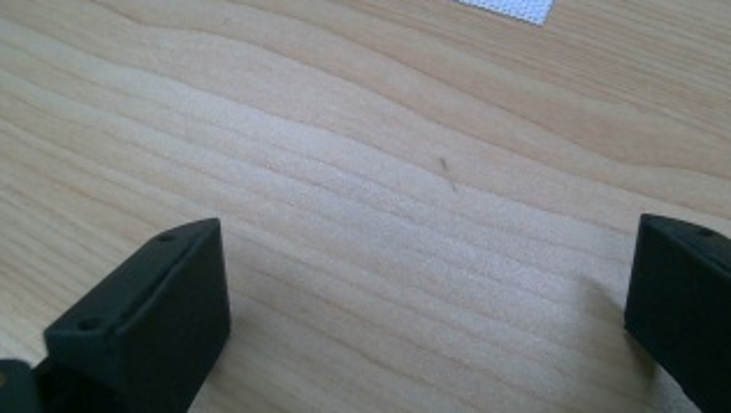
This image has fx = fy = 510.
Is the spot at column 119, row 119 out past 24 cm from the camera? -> no
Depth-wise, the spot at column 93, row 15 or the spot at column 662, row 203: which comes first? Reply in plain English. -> Of the spot at column 93, row 15 and the spot at column 662, row 203, nearest the camera position is the spot at column 662, row 203.
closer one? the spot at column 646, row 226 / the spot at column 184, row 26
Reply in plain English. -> Depth-wise, of the spot at column 646, row 226 and the spot at column 184, row 26, the nearer is the spot at column 646, row 226.
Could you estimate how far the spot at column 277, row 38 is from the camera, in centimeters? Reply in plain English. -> The spot at column 277, row 38 lies at roughly 14.0 cm from the camera.
